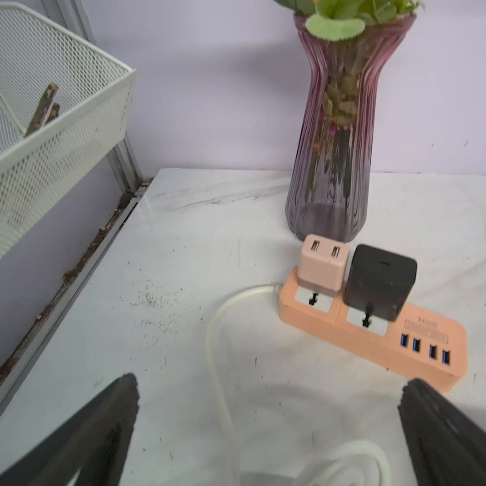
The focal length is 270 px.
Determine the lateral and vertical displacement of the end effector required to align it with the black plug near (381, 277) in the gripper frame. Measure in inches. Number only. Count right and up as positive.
3.2, -1.2
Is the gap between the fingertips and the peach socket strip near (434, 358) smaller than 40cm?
yes
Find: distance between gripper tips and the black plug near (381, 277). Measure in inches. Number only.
5.6
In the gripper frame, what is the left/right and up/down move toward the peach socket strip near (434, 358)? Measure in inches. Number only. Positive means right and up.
5.0, -3.5
